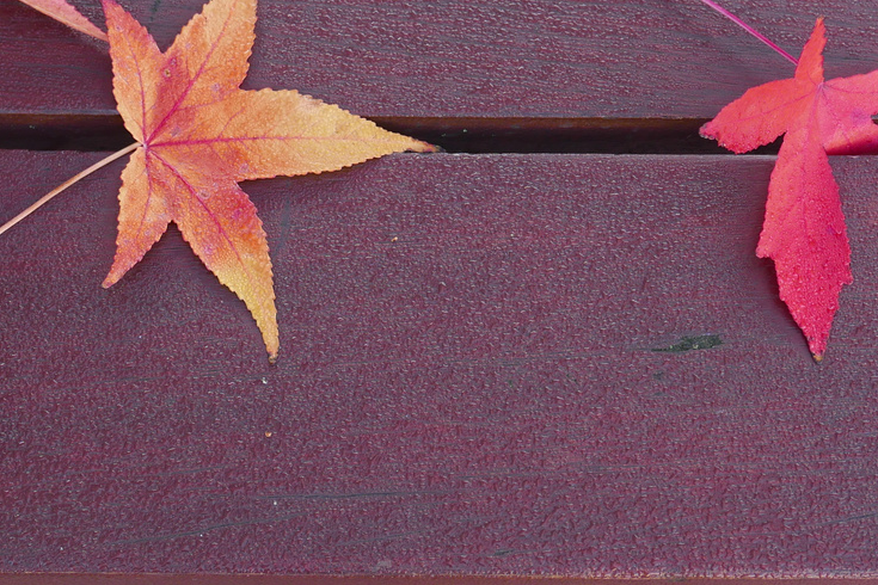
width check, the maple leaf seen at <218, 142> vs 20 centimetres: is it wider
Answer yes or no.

no

